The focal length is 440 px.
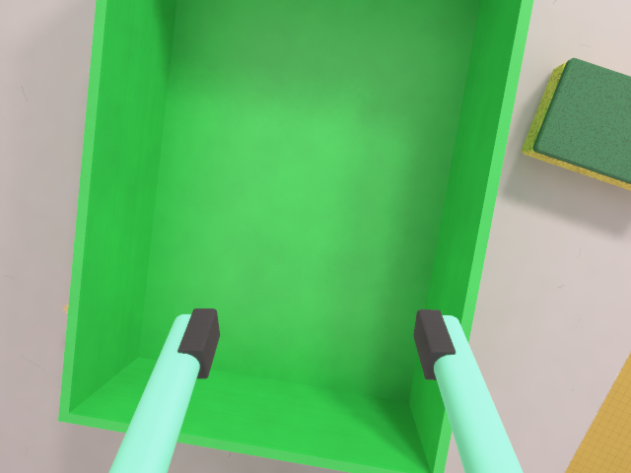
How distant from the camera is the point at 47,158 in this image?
1.044ft

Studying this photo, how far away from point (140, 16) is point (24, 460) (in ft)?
1.10

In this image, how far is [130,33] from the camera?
246 millimetres

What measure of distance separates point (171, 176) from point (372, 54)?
16.1 centimetres

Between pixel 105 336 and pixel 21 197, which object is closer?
pixel 105 336

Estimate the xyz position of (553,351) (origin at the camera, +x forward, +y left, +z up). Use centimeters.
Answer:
(31.0, -16.6, -8.0)

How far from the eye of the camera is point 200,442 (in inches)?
9.44

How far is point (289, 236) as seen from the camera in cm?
31.0

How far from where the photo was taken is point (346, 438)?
0.850ft

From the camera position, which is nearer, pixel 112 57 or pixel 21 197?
pixel 112 57

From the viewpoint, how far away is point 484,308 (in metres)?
0.31

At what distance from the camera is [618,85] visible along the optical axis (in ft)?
0.88

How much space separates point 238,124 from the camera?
305 mm

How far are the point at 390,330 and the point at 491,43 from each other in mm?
191

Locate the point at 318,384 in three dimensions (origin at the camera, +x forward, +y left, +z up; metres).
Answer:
(0.319, -0.002, -0.107)

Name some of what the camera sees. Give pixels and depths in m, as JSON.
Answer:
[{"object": "sponge", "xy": [585, 122], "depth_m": 0.271}, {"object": "bin", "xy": [288, 214], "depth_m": 0.309}]

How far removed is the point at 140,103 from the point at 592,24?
0.959 ft
